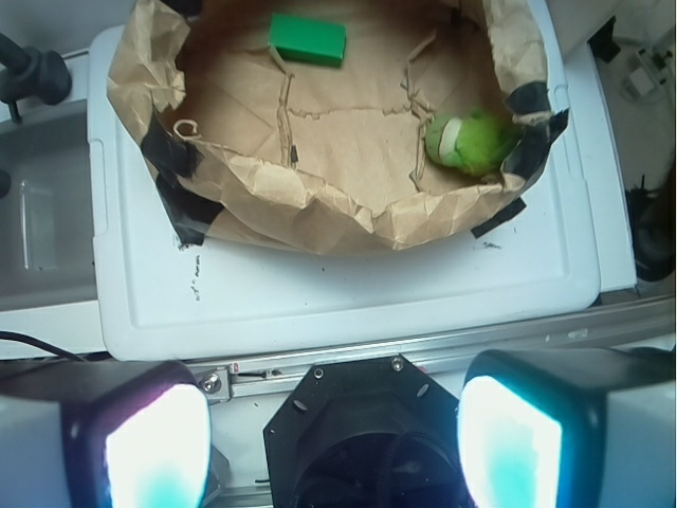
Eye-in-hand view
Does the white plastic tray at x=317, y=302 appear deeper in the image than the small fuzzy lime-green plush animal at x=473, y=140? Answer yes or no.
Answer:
Yes
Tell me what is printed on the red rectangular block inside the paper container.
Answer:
The rectangular block is green, not red, and no printing is visible on it.
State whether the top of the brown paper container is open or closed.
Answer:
The top of the brown paper container is open.
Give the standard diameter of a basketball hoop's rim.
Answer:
A standard basketball rim has an inside diameter of 18 inches, or about 46 cm.
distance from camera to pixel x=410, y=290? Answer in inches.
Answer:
11.3 inches
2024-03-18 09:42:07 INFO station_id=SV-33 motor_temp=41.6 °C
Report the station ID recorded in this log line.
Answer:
The station ID recorded is SV-33.
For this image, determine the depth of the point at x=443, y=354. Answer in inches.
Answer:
11.1 inches
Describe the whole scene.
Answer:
A crumpled brown paper container patched with black tape sits on a white plastic surface, holding a green block and a fuzzy green object. Below it are a metal rail and a black mount, with two dark gripper fingers glowing bluish-white at the lower corners.
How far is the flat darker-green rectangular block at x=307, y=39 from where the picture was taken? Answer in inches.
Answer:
11.0 inches
